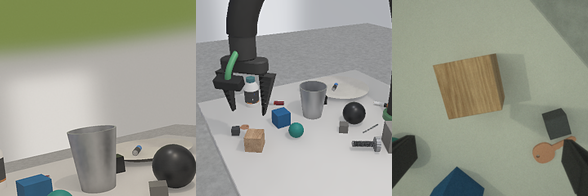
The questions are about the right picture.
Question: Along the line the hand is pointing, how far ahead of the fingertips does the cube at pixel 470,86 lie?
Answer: 4.7 cm

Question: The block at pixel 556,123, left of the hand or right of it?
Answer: right

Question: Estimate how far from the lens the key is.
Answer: 19.8 cm

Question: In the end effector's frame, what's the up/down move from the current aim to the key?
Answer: 5.5 cm down

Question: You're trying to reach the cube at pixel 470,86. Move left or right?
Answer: left

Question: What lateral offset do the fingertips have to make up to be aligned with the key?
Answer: 5.1 cm to the right

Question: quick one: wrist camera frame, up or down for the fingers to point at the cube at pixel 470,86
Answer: up

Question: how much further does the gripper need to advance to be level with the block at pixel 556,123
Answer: 6.7 cm

